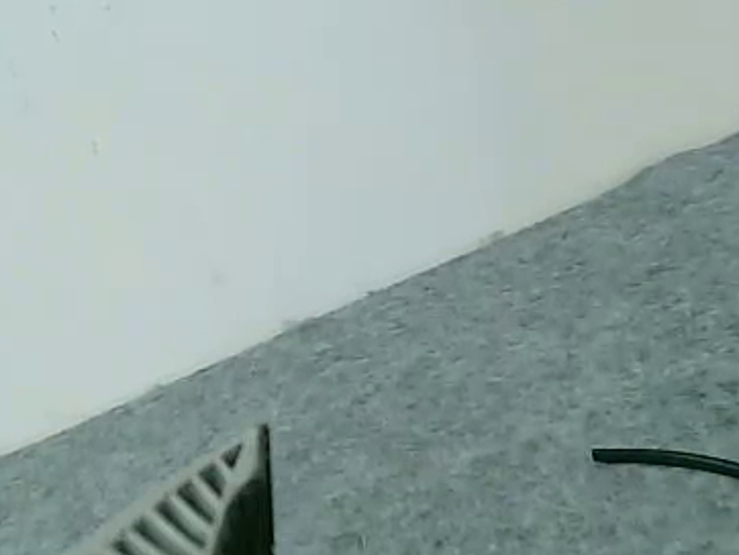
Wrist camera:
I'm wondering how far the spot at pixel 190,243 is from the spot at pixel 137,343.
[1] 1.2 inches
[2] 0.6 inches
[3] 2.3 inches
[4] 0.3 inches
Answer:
[3] 2.3 inches
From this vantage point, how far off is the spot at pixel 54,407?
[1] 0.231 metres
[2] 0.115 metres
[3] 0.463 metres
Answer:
[3] 0.463 metres
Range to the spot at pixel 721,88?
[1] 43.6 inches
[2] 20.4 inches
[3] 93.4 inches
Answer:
[2] 20.4 inches
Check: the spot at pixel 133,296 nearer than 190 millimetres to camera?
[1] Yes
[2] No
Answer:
[2] No
